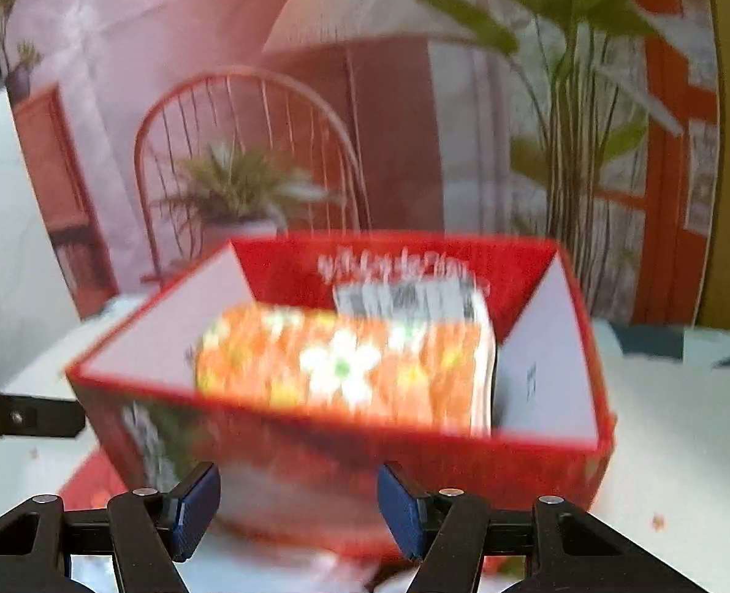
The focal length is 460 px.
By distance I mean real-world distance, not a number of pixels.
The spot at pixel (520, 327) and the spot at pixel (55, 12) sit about 0.94 m from each other.
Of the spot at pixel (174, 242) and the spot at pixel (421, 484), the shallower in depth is the spot at pixel (421, 484).
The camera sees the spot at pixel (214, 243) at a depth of 0.77 m.
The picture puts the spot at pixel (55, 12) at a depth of 0.60 m.
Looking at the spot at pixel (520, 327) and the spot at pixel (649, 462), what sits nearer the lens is the spot at pixel (649, 462).
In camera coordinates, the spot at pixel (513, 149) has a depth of 0.56 m.
